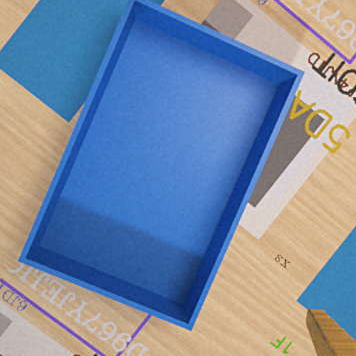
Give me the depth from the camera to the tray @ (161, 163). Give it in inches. 10.3 in
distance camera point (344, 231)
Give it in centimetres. 27.8 cm
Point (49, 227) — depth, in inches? 10.1 in
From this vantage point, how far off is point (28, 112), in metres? 0.254 m
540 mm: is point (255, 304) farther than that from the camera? no
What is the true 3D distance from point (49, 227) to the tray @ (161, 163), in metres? 0.084 m
